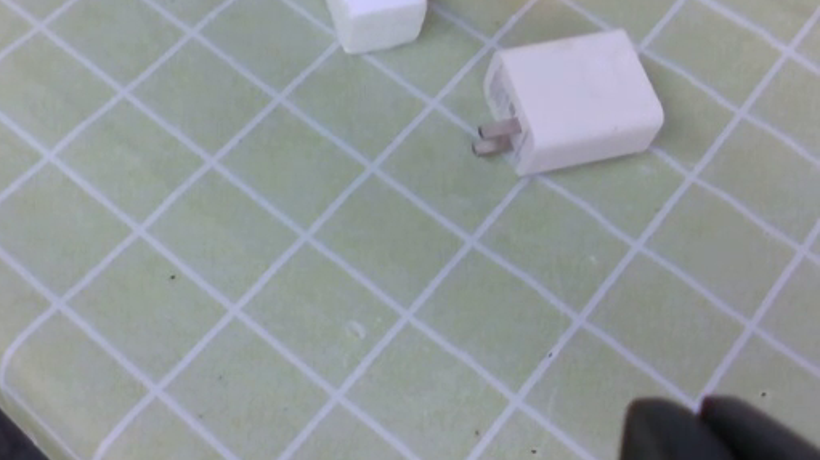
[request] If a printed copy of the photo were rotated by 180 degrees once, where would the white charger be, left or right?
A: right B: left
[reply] B
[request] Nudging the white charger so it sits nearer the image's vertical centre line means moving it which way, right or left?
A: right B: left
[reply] B
